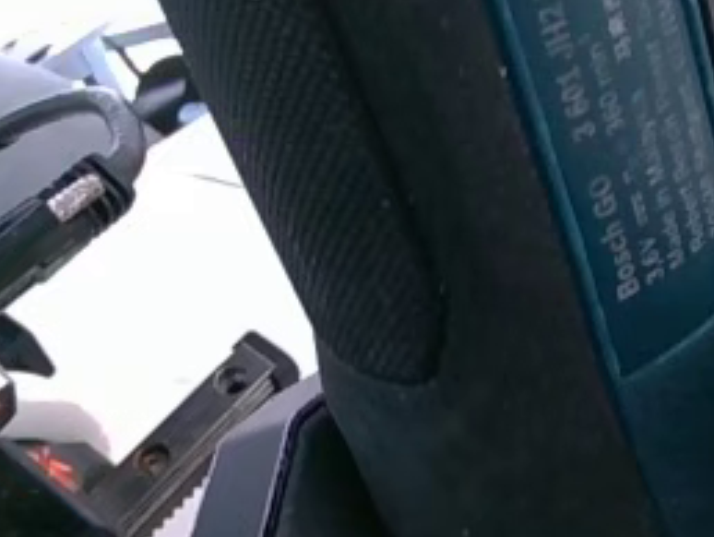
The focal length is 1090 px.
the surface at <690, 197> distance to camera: 6.3 cm
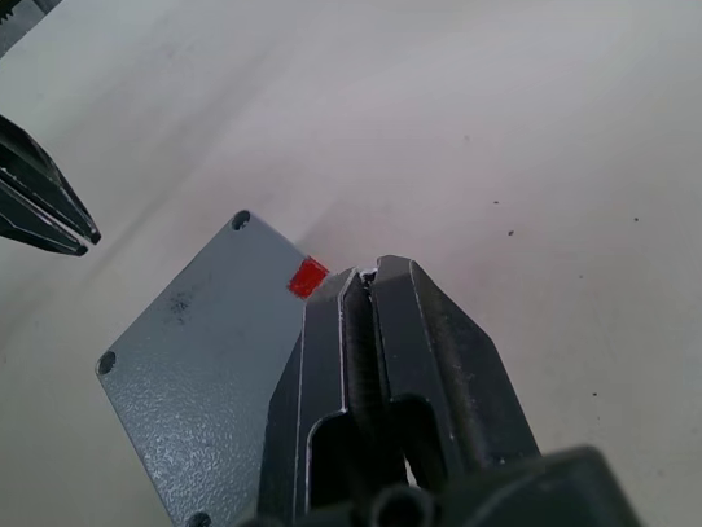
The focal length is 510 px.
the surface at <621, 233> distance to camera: 16.0 cm
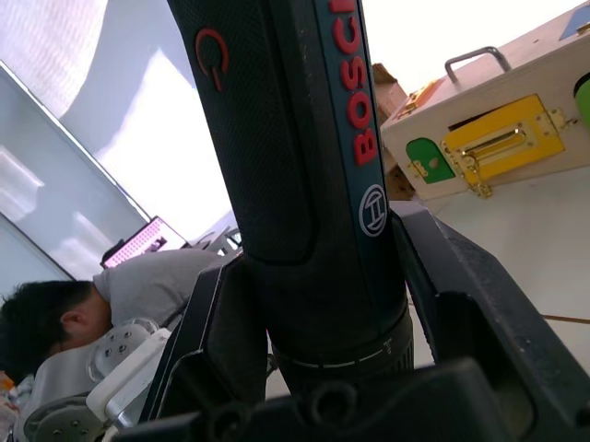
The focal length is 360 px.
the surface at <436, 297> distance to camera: 5.7 cm
